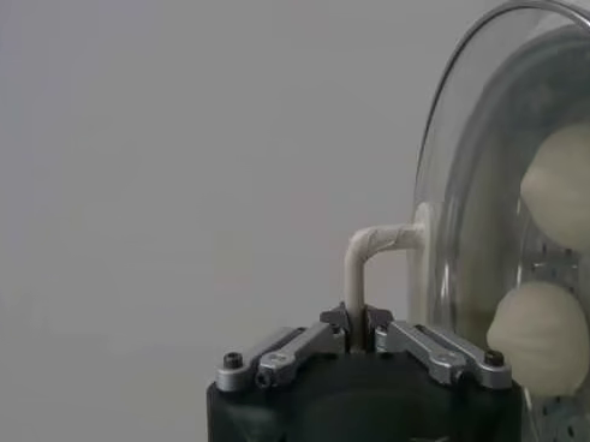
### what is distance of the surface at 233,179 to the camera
approximately 565 millimeters

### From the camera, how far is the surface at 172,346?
approximately 520 millimeters

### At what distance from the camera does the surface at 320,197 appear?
approximately 557 millimeters

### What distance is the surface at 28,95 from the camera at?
approximately 596 millimeters

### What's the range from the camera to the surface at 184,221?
approximately 553 millimeters

